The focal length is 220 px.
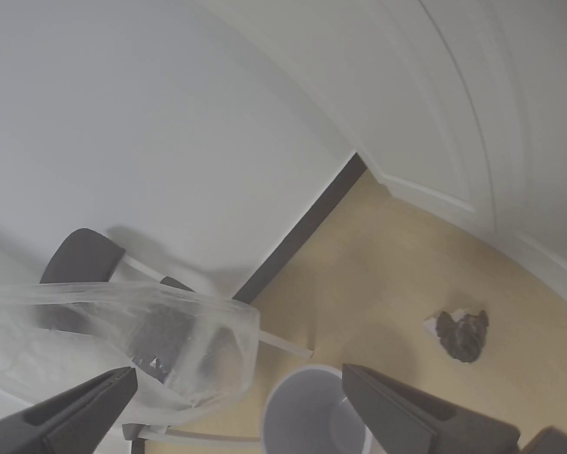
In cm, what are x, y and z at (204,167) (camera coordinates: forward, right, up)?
(71.4, -25.7, 20.4)

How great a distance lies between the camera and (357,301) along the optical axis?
0.65 meters

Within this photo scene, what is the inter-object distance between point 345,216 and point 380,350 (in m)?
0.51

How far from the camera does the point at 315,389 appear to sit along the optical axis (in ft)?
1.38

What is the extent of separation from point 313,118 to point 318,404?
34.26 inches

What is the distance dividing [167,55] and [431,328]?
1.00 m

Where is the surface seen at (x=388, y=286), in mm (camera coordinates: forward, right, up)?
(610, 302, -158)

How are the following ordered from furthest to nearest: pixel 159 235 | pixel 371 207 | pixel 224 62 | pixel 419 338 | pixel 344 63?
pixel 371 207 > pixel 159 235 > pixel 224 62 > pixel 419 338 > pixel 344 63

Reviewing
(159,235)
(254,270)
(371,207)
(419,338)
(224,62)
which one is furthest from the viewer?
(254,270)

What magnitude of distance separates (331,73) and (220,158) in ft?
1.47

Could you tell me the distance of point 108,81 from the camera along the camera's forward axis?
1.618ft

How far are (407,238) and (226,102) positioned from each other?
2.260ft

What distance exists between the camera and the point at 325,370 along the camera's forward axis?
0.35 m

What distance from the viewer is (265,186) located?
818mm

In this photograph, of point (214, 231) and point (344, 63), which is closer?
point (344, 63)

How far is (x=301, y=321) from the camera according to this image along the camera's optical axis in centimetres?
74.1

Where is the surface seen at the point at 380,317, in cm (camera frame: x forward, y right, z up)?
(57.2, 27.0, -23.3)

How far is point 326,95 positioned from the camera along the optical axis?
49.6 cm

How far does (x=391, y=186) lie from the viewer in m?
0.68

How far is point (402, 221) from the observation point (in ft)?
2.28

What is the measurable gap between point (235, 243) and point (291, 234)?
229 millimetres

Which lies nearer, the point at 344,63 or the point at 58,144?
the point at 344,63

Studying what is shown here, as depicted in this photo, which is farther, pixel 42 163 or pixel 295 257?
pixel 295 257
